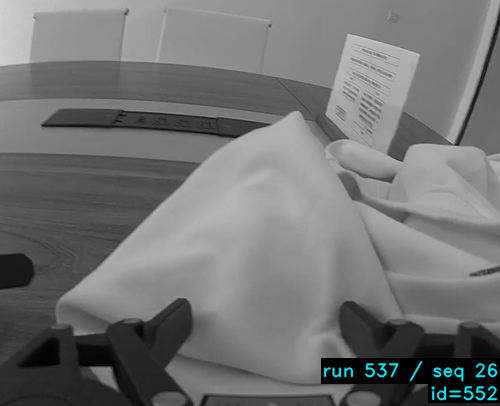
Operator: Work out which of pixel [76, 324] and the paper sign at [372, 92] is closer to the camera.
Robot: pixel [76, 324]
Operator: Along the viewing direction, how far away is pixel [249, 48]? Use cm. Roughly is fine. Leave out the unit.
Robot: 115
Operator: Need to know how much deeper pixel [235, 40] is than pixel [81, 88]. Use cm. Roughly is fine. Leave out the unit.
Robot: 45
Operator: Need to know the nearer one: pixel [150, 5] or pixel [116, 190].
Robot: pixel [116, 190]
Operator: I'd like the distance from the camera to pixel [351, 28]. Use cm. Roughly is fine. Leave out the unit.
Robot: 225
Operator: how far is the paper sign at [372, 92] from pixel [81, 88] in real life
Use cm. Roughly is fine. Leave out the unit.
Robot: 63
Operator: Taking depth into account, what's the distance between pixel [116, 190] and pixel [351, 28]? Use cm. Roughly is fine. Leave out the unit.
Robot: 251
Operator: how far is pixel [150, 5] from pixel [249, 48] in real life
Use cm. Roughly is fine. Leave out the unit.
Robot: 137
